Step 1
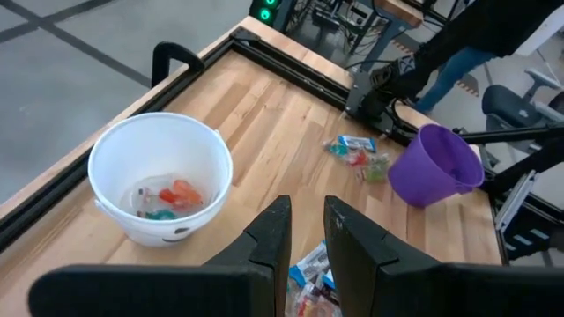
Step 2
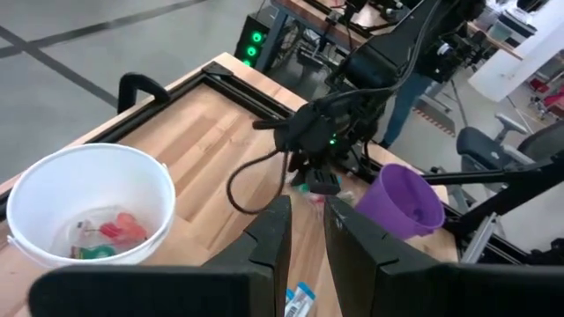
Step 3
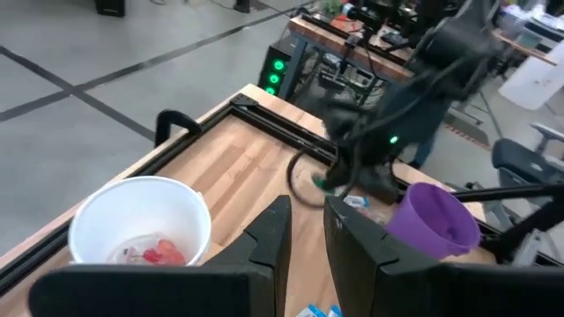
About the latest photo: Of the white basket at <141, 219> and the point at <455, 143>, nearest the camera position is the white basket at <141, 219>.
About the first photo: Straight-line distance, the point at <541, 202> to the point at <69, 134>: 1802 mm.
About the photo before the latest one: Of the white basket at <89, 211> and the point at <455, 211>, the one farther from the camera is the point at <455, 211>.
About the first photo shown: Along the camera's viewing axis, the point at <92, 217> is 360 mm out.
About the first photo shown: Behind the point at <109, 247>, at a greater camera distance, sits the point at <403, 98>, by 270 mm.
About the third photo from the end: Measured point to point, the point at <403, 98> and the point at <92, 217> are 602 mm apart.
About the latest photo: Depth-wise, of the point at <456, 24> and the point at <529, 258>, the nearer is the point at <456, 24>.
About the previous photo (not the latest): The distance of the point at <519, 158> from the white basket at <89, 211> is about 2276 mm.
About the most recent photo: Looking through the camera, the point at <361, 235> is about 73 mm away.
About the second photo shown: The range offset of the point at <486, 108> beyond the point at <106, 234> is 4116 mm.
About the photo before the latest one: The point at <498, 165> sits 1925 mm from the camera.
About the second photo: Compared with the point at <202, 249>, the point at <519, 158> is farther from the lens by 1382 mm.
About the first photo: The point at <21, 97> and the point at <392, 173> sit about 1707 mm from each other.
